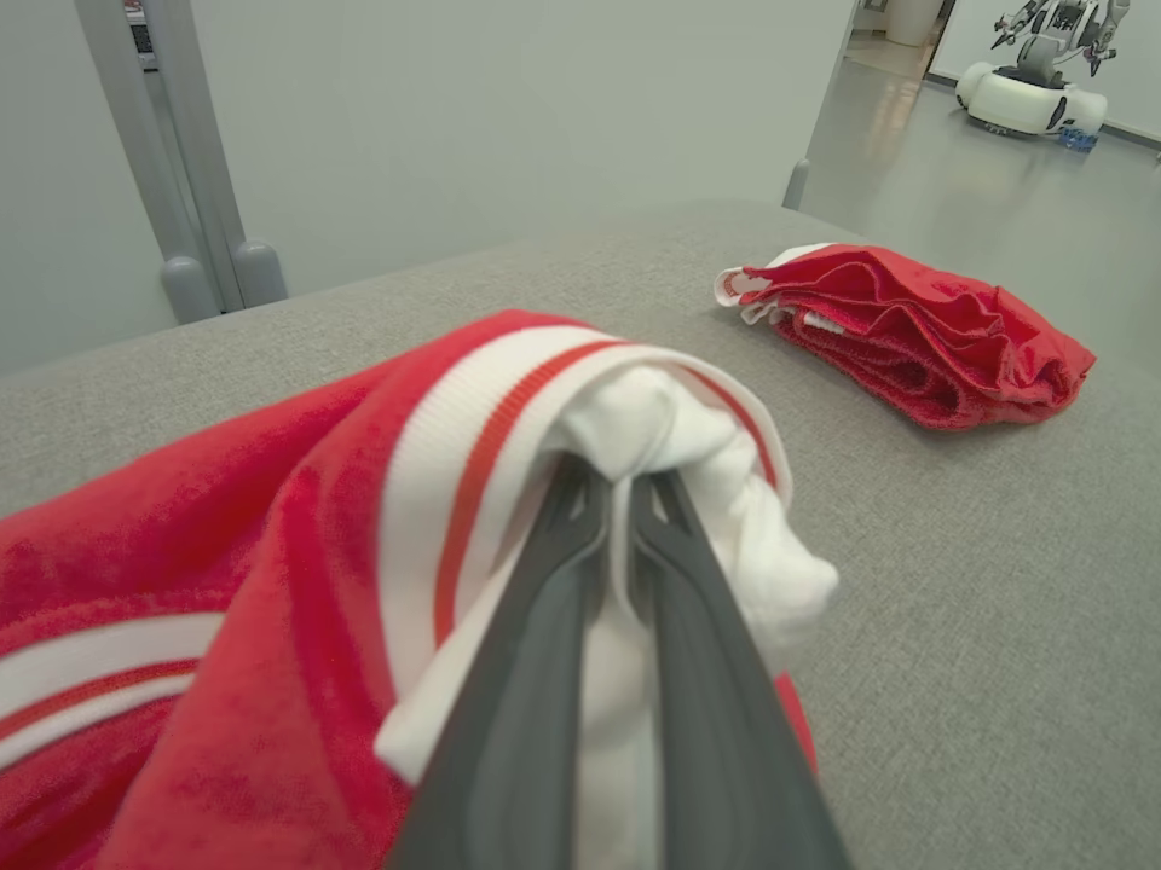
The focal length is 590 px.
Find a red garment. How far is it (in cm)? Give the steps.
Location: (929, 334)
Endpoints: (866, 388), (936, 270)
Apparent span = sqrt((936 - 866)^2 + (388 - 270)^2) = 137 px
True span ≈ 6.4 cm
Distance = focal length * true span / apparent span = 590 * 6.4 / 137 = 27.6 cm
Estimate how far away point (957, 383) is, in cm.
26.1
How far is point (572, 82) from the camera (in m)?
0.76
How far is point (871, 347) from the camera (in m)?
0.30
